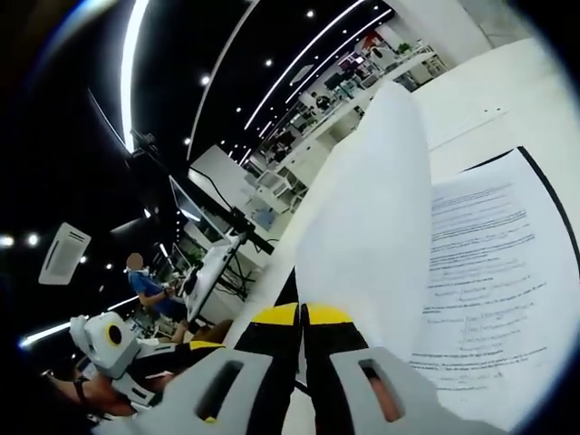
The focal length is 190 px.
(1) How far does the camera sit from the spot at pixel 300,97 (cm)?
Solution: 503.9 cm.
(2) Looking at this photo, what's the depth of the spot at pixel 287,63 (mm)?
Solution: 3679 mm.
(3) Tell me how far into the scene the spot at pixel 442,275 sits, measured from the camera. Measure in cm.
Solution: 14.3 cm.
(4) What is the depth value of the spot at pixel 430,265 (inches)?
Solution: 6.5 in.
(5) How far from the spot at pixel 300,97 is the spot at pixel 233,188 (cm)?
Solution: 351.6 cm.
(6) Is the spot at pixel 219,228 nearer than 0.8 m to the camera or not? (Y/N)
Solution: Y.
